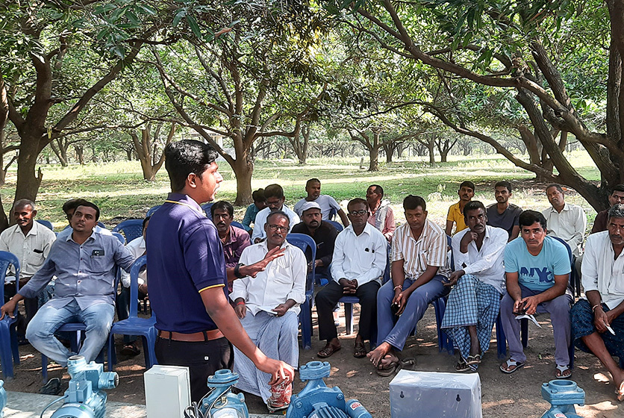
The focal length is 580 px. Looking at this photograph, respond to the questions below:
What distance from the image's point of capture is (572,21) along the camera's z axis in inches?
343

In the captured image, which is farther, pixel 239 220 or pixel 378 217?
pixel 239 220

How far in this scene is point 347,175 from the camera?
30266 mm

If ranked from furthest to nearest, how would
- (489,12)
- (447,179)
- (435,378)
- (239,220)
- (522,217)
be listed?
(447,179), (239,220), (489,12), (522,217), (435,378)

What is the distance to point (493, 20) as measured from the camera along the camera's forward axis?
5.33m

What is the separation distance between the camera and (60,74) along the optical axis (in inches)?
412

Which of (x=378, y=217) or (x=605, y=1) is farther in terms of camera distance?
(x=378, y=217)

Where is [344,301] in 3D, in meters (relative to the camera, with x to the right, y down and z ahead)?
(0.31, 0.90, 5.59)

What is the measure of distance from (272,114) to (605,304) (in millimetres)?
10939

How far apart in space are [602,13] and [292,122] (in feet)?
31.2

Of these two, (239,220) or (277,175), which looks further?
(277,175)

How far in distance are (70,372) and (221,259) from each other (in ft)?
2.43

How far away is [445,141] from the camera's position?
44.1 meters

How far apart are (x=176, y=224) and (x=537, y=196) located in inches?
640

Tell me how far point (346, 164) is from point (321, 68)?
3752cm

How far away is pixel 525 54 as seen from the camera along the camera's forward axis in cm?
828

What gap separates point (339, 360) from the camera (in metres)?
5.22

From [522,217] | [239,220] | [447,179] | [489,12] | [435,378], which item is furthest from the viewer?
[447,179]

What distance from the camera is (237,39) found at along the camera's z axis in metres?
6.82

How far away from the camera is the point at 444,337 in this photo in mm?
5250

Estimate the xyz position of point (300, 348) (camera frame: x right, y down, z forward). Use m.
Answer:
(-0.11, 1.35, 5.57)

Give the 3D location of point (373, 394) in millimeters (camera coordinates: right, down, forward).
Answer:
(473, 1423, 4434)

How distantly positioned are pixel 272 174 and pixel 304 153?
475 inches
